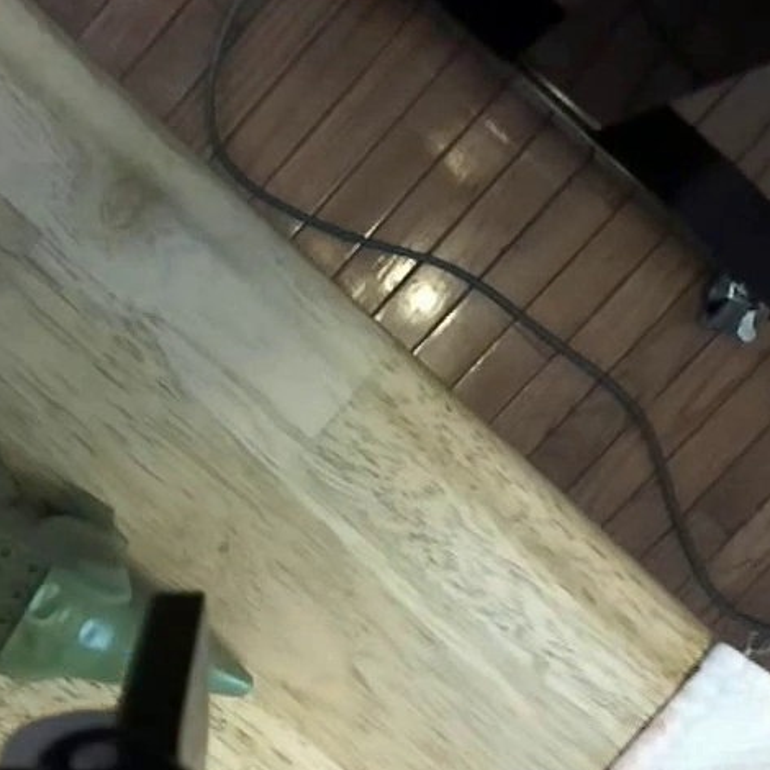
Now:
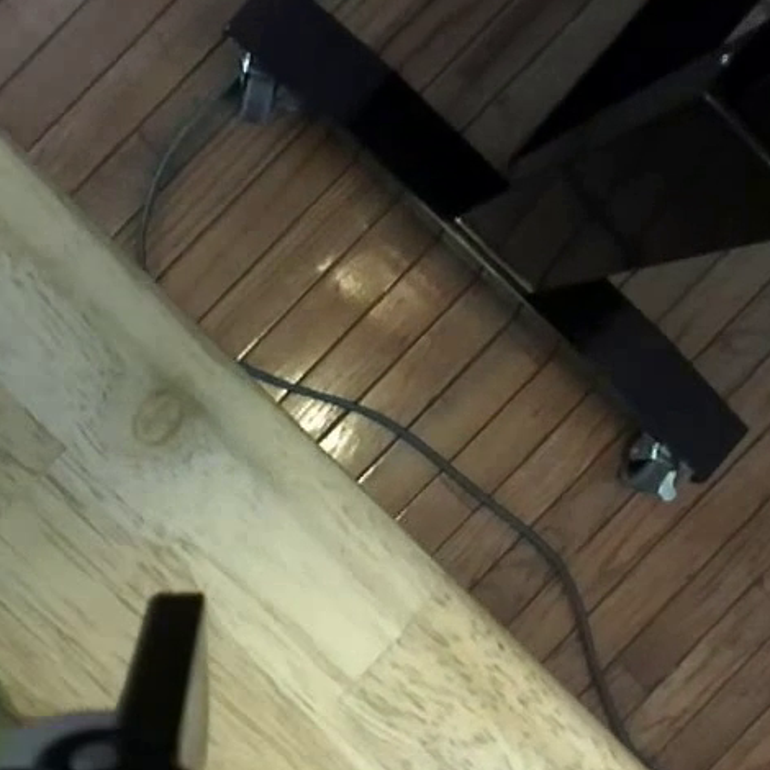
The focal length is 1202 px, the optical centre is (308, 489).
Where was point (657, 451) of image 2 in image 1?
[734, 290]
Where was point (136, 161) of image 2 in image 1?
[203, 20]
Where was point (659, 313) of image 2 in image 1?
[739, 151]
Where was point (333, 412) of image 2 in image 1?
[407, 264]
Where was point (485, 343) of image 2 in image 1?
[557, 188]
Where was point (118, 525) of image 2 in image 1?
[93, 302]
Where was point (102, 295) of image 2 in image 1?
[67, 92]
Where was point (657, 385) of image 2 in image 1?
[732, 222]
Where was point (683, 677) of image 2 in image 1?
[766, 520]
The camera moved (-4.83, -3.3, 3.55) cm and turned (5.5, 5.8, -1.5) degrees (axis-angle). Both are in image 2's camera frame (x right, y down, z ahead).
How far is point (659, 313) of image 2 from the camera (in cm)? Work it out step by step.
Match in image 1: (739, 151)
Lens distortion: small
Without the rotation = (739, 151) rotated by (-5.5, -5.8, 1.5) degrees = (605, 290)
Parallax in x = 605 − 659 = -54 px
Pixels from centre = 605 − 308 = 297 px
Depth = (focal length × move right − pixels from centre × move ahead) ÷ parallax = (1202 × (-4.83) − 297 × 3.55) ÷ (-54) = (-5805.66 − 1054.35) ÷ (-54) = -6860.01 ÷ (-54) = 127.0 cm
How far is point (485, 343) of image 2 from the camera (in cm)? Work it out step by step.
Match in image 1: (557, 188)
Lens distortion: small
Without the rotation = (557, 188) rotated by (-5.5, -5.8, 1.5) degrees = (435, 317)
Parallax in x = 435 − 485 = -50 px
Pixels from centre = 435 − 308 = 127 px
Depth = (focal length × move right − pixels from centre × move ahead) ÷ parallax = (1202 × (-4.83) − 127 × 3.55) ÷ (-50) = (-5805.66 − 450.85) ÷ (-50) = -6256.51 ÷ (-50) = 125.1 cm
